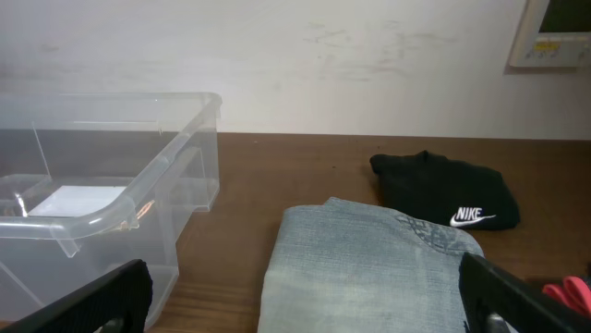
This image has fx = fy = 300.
What direction, left or right, puts the gripper in line with the black garment @ (452, 193)?
Answer:
Right
how far ahead along the gripper direction is the black garment @ (452, 193)
(Unit: inches) A rough figure will do.
Answer:
Approximately 10 in
